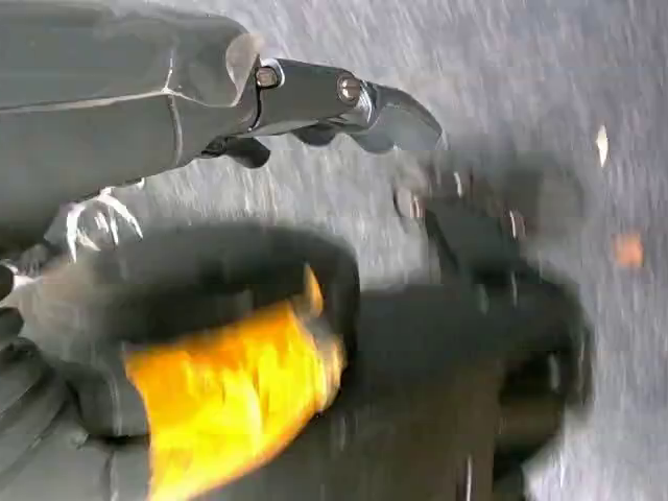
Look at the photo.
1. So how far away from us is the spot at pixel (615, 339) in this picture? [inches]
21.7in.
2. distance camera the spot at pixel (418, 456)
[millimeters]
153mm.
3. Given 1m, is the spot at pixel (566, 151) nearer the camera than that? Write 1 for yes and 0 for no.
1
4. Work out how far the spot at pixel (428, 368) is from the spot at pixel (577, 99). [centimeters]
45.7cm.
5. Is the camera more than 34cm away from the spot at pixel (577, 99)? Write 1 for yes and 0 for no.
1
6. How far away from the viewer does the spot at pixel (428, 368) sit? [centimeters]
16.2cm.
